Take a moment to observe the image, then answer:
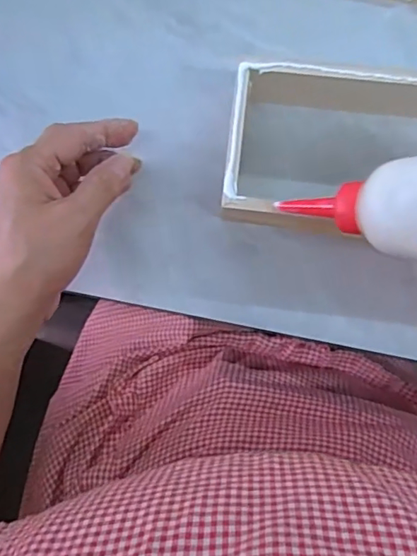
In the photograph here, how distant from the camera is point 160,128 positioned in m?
0.40

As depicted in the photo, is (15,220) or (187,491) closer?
(187,491)

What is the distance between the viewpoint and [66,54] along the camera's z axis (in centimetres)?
40.6

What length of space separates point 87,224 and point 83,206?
1.1cm

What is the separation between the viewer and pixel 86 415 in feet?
1.32

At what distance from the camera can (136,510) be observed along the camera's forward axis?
192mm

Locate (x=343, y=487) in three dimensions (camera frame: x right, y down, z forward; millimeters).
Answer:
(50, 77, 197)

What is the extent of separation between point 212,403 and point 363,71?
0.24 m

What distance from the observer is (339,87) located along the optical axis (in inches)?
15.58

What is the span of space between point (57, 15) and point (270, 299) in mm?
272

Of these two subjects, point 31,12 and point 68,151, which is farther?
point 31,12

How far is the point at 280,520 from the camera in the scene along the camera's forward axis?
0.18 m

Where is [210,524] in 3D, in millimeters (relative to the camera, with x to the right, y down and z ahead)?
(1, 83, 180)

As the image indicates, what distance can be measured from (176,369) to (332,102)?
0.24 m

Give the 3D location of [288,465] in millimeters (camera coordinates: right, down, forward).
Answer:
(32, 75, 213)

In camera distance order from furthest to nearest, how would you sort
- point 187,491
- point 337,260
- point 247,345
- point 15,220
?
point 247,345 → point 337,260 → point 15,220 → point 187,491

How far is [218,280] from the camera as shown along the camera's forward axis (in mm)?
393

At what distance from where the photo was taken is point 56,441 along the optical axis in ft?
1.32

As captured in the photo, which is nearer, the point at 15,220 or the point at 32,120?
the point at 15,220

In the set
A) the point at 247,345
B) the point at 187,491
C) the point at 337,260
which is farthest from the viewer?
the point at 247,345

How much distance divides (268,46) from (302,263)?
163mm

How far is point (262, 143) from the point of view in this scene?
0.39 metres

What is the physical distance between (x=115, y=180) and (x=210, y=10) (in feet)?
0.54
